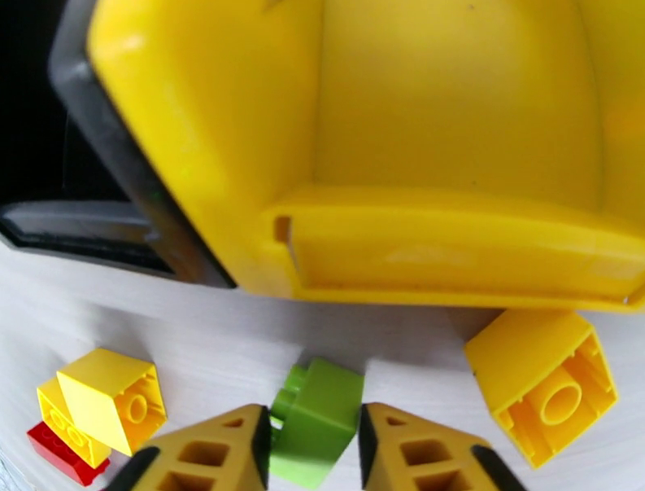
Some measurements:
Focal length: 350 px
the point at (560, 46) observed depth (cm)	7.2
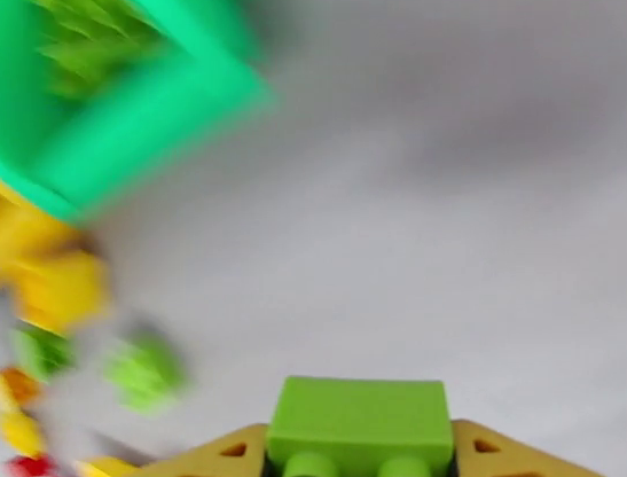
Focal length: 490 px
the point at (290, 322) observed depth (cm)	19.5
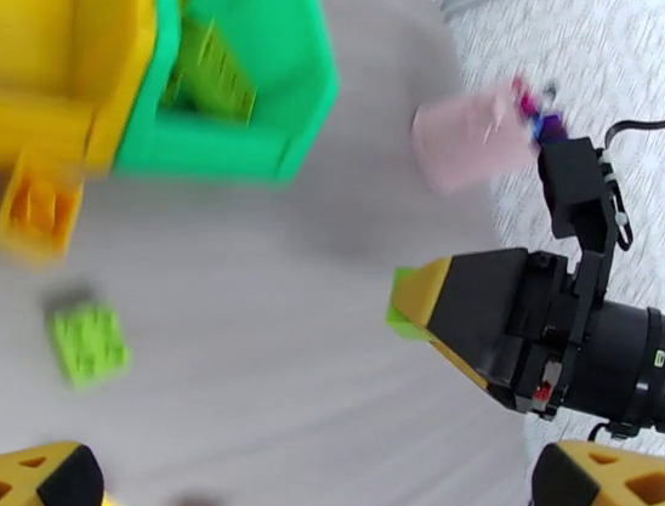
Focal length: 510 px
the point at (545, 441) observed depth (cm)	62.2
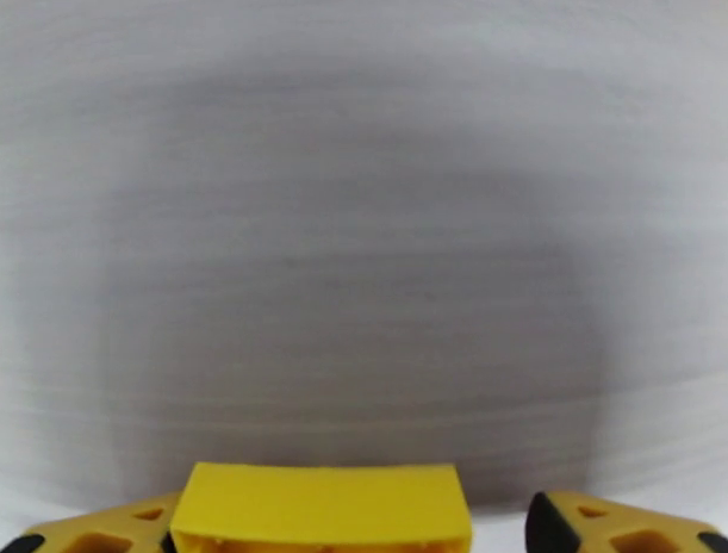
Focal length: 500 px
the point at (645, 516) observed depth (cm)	7.0
